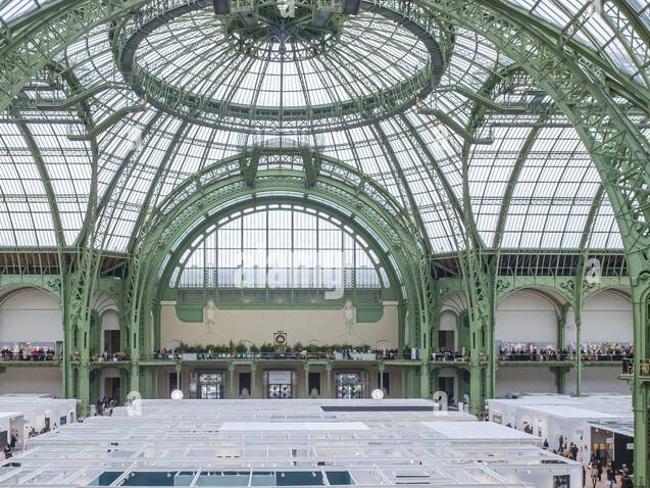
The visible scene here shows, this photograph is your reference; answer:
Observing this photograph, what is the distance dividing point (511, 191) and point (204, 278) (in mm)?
28259

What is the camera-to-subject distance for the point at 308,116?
5271 centimetres

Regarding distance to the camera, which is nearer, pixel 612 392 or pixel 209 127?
pixel 209 127

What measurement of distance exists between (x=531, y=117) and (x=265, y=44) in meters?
18.7

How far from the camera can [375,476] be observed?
25080mm

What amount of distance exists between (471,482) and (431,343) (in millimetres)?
40499

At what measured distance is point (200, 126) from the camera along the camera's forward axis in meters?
53.7

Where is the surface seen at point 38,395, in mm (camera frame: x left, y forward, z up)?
(22465, 54703, -11851)

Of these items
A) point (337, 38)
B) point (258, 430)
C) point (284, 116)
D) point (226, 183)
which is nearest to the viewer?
point (258, 430)

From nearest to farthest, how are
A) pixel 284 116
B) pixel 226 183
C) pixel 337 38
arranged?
1. pixel 337 38
2. pixel 284 116
3. pixel 226 183

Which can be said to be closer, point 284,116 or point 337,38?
point 337,38

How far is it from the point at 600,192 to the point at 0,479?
48081 mm

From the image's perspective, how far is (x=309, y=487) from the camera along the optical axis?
22.8 metres

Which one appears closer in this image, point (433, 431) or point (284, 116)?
point (433, 431)

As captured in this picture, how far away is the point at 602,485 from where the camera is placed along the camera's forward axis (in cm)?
3868

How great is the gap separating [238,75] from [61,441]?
28973mm

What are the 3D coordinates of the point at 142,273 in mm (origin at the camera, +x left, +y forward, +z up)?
(15748, 61603, -2563)

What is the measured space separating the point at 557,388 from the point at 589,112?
38406 mm

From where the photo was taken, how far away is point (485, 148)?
54912 mm

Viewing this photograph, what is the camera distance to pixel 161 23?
118 feet

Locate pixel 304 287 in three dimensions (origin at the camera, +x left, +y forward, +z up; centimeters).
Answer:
(198, 6786, -417)

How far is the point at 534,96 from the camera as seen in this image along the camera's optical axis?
47807 millimetres

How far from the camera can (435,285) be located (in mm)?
66301
